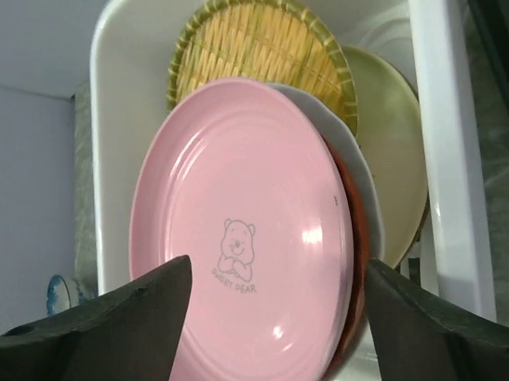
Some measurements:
- Compared with the spot now at the image centre, does the plastic bin at x=137, y=32 slip out of the picture earlier or later when the camera turns left?
- Later.
- For a narrow frame that holds only half the photo, right or left, which half should go in so the part of the plastic bin at x=137, y=32 is included?
- Left.
